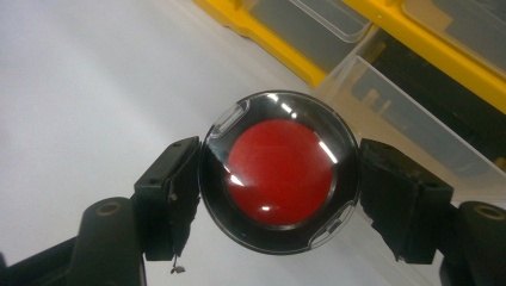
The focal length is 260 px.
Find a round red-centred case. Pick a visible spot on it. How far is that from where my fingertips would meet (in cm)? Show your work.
Where the fingertips would meet: at (273, 157), depth ≈ 11.2 cm
Round red-centred case: at (281, 173), depth ≈ 8.2 cm
Ahead = object depth − fingertip depth = 8.2 − 11.2 = -3.0 cm
Right of the fingertips ≈ 0.0 cm
Down from the fingertips ≈ 0.3 cm
Straight-line distance = √(ahead² + right² + down²) = √((-3.0)² + 0.0² + 0.3²) = 3.0 cm
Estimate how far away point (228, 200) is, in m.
0.084
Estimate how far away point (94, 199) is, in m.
0.233
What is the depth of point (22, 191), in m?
0.236
